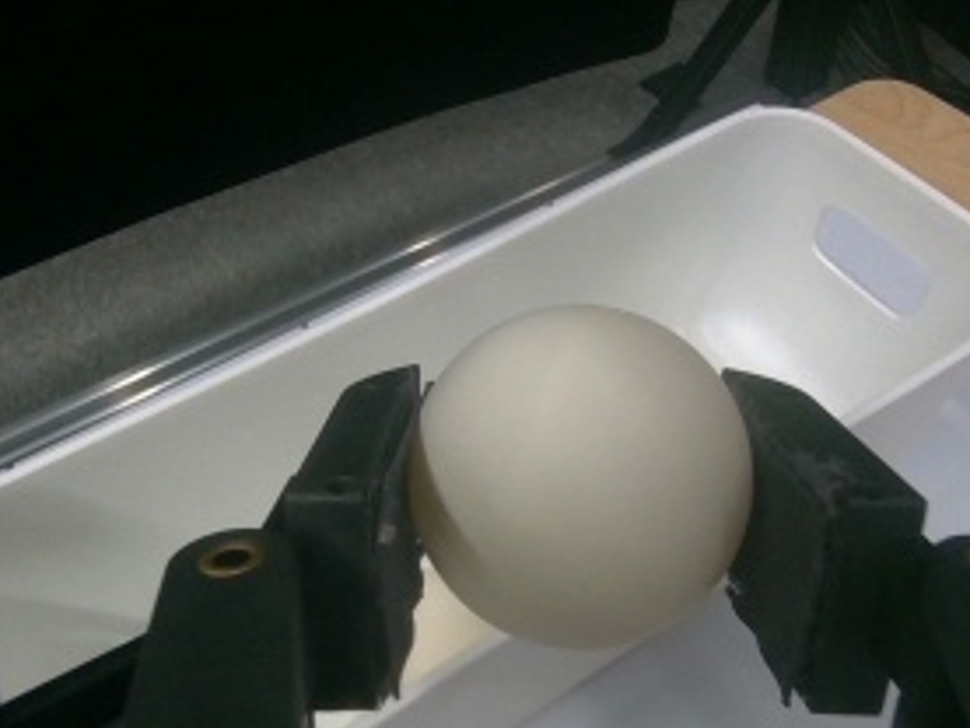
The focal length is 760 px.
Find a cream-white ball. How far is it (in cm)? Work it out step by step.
Position in the image: (579, 477)
Edge pixels: (411, 476), (751, 476)
Size in pixels = 751 − 411 = 340 px
Actual size ≈ 3.9 cm
Depth = focal length × actual size ÷ size in pixels = 760 × 3.9 ÷ 340 = 8.7 cm
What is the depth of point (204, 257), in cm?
126.5
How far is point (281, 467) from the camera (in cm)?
22.5
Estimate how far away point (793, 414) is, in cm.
9.2
